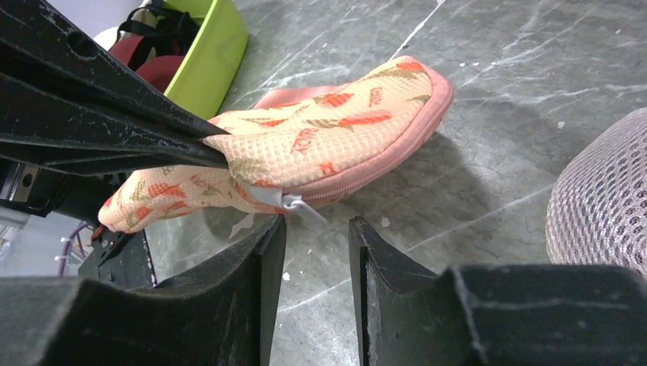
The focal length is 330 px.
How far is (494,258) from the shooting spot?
197 mm

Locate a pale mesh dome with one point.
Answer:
[603, 198]

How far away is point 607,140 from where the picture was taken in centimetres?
16.3

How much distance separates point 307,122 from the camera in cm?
16.6

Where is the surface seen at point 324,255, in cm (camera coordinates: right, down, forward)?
(-0.4, 5.8, 26.3)

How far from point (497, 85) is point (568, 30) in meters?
0.06

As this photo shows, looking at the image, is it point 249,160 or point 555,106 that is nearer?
point 249,160

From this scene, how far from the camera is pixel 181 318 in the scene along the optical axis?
0.05 meters

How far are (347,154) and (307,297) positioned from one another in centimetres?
15.9

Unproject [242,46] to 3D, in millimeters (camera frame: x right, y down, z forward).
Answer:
(-125, -194, 473)

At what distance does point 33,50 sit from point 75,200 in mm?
422

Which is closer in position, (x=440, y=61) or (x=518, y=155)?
(x=518, y=155)

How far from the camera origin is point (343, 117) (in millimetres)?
161

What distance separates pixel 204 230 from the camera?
0.36 m

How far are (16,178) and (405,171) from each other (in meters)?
0.43

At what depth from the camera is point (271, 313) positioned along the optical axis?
0.12m

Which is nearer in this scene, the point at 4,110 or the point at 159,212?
the point at 4,110

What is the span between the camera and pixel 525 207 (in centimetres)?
20.1
